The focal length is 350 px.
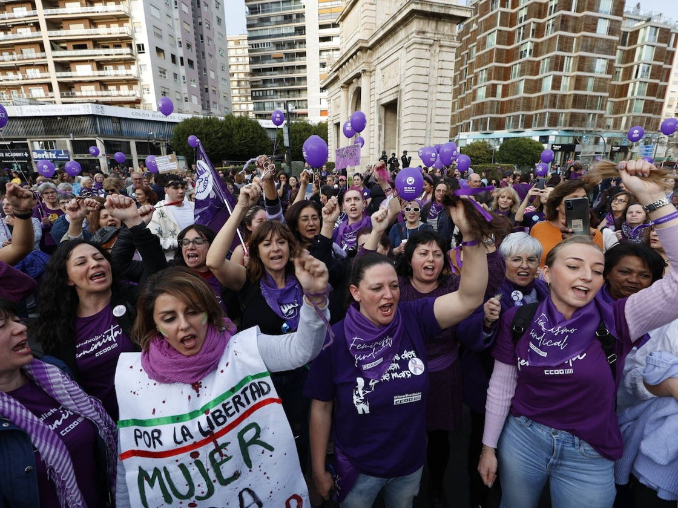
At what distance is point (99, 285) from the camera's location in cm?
223

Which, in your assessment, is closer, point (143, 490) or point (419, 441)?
point (143, 490)

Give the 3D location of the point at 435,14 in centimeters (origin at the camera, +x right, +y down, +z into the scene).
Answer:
(478, -1191, 1733)

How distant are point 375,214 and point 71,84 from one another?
1982 inches

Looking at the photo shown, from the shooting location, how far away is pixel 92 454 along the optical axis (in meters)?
1.79

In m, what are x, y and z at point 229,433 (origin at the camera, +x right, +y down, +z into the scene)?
(-0.51, 0.84, 1.59)

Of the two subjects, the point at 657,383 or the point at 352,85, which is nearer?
the point at 657,383

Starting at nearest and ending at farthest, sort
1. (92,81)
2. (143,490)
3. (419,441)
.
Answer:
(143,490) → (419,441) → (92,81)

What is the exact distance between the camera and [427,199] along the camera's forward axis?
6.84 metres

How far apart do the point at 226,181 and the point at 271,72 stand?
213ft

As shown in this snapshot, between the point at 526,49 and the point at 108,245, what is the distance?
58136 mm

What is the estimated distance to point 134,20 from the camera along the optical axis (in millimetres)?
37562

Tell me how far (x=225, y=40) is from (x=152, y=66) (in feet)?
82.0

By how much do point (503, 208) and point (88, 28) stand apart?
162 feet

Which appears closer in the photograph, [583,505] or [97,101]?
[583,505]

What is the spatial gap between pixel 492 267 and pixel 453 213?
122cm

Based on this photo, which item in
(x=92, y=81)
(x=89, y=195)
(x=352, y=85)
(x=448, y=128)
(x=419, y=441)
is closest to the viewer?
(x=419, y=441)

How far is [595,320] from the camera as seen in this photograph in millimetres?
1714

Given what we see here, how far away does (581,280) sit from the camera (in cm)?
171

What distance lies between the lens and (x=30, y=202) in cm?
268

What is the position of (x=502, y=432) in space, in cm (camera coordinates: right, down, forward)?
(95, 104, 203)

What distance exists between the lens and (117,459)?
74.1 inches

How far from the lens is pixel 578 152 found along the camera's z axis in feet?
148
